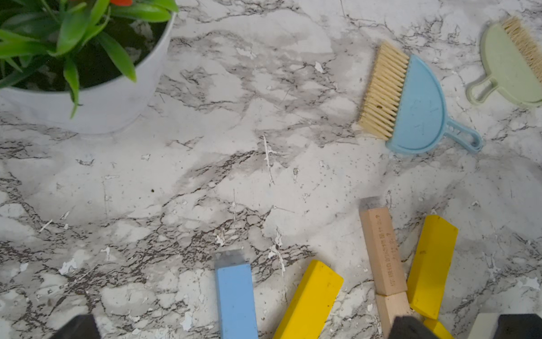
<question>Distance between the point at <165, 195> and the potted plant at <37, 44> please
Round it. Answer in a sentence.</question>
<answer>I'd say 6 inches.</answer>
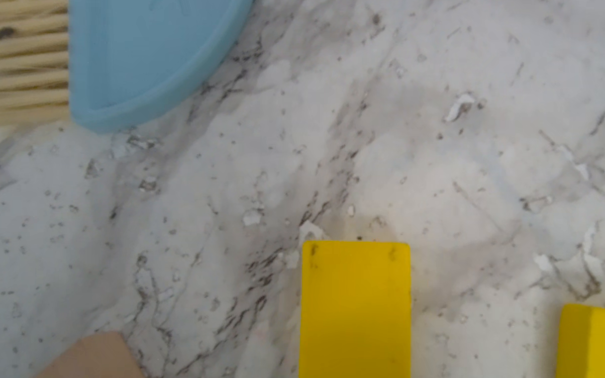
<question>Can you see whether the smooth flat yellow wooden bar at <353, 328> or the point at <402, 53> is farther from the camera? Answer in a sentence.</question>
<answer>The point at <402, 53>, it's more distant.</answer>
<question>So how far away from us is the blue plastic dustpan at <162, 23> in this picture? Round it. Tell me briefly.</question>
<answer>5 inches.</answer>
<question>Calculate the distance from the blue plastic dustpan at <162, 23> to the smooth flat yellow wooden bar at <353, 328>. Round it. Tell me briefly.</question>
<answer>Around 5 inches, point to point.</answer>
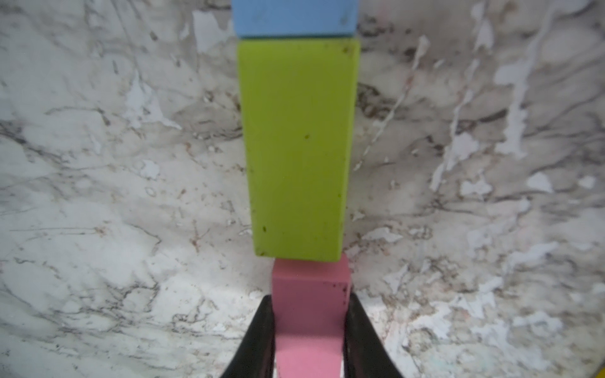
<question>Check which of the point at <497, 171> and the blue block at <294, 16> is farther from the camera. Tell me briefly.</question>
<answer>Probably the point at <497, 171>.</answer>
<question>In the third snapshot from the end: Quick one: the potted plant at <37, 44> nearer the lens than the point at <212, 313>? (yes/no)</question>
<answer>Yes</answer>
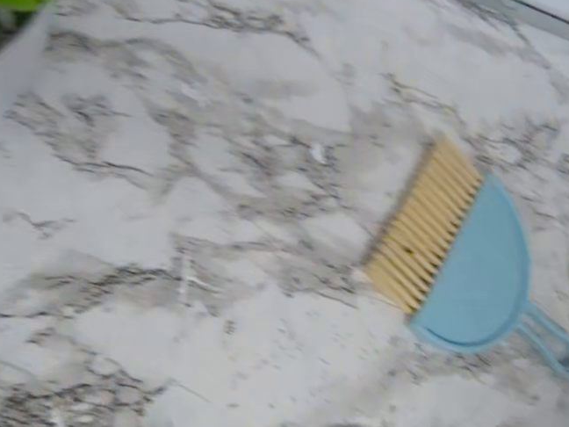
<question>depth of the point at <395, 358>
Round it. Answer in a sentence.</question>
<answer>It's 14 inches away.</answer>
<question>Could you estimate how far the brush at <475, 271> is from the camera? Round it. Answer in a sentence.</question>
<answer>I'd estimate 16 inches.</answer>
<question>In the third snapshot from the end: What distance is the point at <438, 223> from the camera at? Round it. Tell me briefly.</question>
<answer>4 inches, roughly.</answer>
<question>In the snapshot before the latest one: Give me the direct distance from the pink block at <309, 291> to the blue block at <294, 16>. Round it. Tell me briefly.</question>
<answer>Looks like 3 inches.</answer>
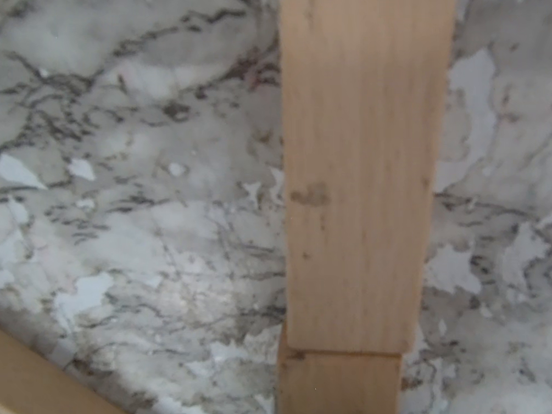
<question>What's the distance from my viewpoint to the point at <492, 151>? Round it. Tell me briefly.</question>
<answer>Looks like 3 inches.</answer>
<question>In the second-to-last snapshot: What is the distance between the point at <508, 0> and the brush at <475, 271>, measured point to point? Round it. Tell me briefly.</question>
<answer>About 9 inches apart.</answer>
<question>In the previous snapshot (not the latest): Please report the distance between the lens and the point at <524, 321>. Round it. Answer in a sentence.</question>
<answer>It's about 16 inches away.</answer>
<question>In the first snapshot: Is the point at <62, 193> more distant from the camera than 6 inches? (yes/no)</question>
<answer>Yes</answer>
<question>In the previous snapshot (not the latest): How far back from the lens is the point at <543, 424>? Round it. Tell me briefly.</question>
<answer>Depth: 16 inches.</answer>
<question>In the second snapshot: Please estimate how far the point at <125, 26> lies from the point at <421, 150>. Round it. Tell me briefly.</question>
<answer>Close to 4 inches.</answer>
